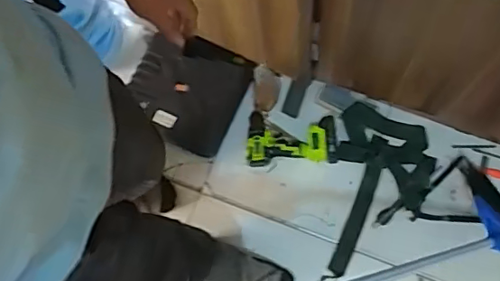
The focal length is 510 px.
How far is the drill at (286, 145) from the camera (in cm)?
136.7
